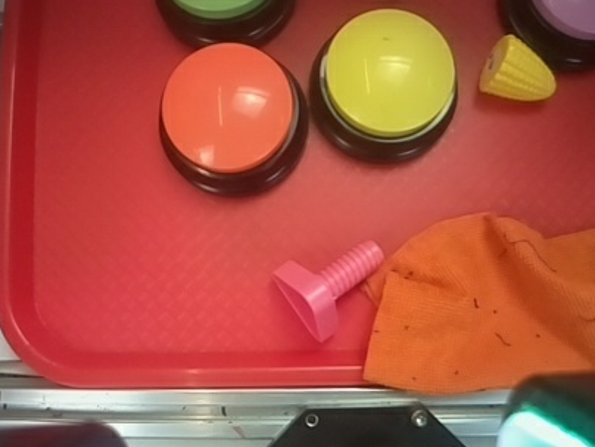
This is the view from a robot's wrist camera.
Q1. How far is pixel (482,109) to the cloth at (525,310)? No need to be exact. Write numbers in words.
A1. Thirteen centimetres

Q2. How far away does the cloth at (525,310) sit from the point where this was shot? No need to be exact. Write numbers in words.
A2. Twenty-seven centimetres

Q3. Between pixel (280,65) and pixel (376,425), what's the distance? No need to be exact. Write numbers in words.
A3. Twenty centimetres

